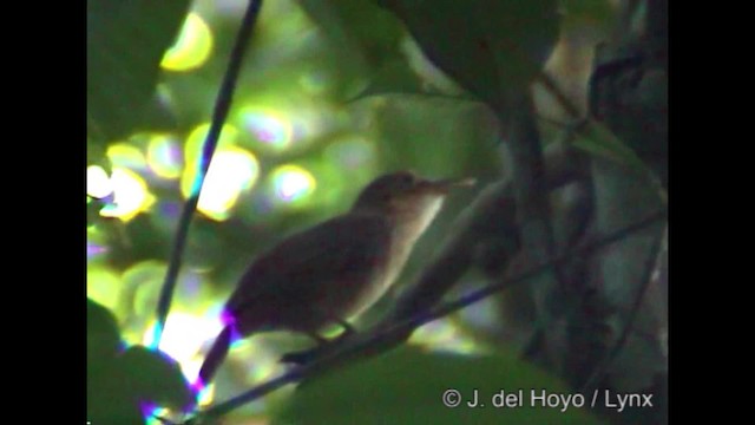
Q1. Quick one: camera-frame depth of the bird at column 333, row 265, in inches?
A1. 31.1

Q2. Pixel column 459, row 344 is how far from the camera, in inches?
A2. 29.8

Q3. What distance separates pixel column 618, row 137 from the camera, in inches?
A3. 29.9

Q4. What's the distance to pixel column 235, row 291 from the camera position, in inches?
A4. 31.1

